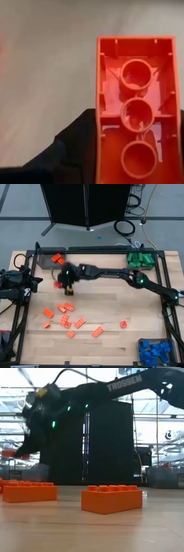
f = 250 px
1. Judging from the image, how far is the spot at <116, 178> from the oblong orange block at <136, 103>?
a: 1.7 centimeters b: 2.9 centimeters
b
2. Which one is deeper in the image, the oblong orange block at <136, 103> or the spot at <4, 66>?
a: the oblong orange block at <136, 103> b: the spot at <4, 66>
b
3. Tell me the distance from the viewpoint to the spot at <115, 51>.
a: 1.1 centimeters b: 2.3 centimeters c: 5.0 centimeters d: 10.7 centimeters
d
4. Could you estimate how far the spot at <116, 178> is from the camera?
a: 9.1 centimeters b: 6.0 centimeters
a
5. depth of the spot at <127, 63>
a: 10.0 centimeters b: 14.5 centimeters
a
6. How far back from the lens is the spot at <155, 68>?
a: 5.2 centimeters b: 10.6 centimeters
b
